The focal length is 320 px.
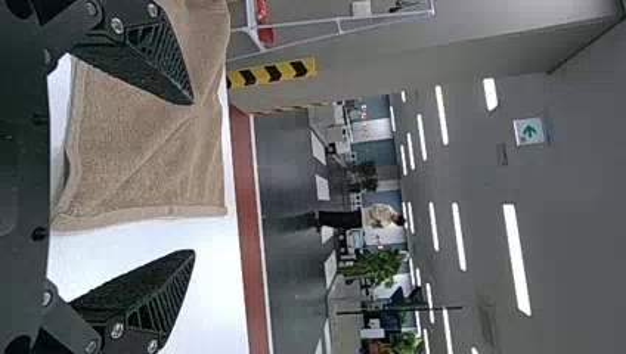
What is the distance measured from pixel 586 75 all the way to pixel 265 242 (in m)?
3.038

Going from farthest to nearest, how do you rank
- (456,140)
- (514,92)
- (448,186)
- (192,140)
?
(448,186) > (456,140) > (514,92) > (192,140)

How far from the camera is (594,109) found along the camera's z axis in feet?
7.355

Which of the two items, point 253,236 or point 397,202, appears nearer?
point 253,236

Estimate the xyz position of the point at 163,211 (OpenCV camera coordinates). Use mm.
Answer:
(-194, 45, 400)

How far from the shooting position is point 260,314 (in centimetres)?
298.5

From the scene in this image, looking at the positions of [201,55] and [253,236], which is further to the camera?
[253,236]

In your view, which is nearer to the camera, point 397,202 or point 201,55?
point 201,55

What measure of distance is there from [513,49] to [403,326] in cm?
1053.9

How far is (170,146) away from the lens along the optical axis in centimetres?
44.1

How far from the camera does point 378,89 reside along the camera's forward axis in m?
2.722

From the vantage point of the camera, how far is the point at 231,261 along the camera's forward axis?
58.0 centimetres

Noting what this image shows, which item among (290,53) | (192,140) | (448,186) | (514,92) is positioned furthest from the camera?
(448,186)

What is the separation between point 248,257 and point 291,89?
1519 millimetres

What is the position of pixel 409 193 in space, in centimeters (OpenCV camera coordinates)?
(249.9, 49.9, 872.2)

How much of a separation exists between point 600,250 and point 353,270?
21.596ft

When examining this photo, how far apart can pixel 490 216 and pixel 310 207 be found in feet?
9.605

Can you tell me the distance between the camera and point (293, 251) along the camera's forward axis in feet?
14.405

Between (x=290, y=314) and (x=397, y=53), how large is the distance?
3.175m

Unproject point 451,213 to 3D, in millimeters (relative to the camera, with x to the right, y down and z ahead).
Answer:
(2728, 769, 6547)

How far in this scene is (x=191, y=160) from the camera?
48.0 cm

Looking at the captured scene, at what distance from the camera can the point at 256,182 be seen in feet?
10.660

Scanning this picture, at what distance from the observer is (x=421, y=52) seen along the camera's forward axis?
2.151 m
